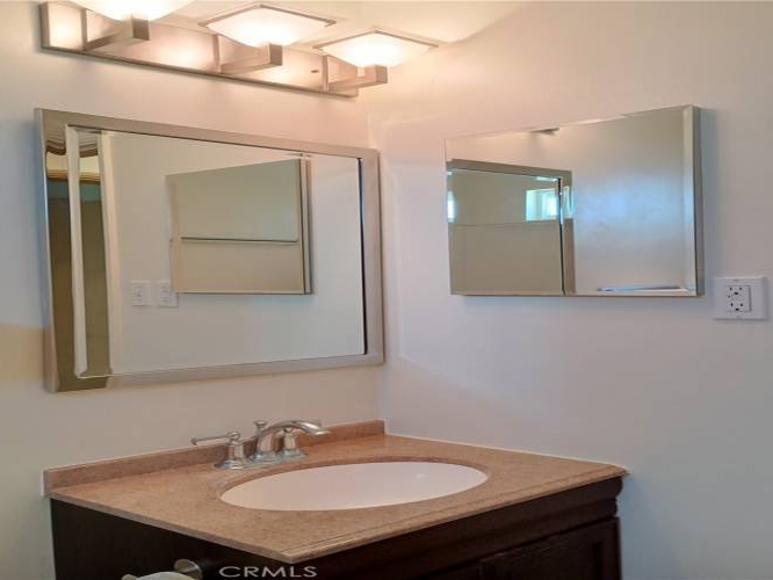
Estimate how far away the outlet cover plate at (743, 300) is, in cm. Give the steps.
Edges: (713, 297), (766, 297)
Physical size ≈ 9.8 cm
Size in pixels = 766 − 713 = 53 px
Focal length ≈ 1030 px
Distance from the camera = focal length × physical size ÷ size in pixels = 1030 × 9.8 ÷ 53 = 190.5 cm
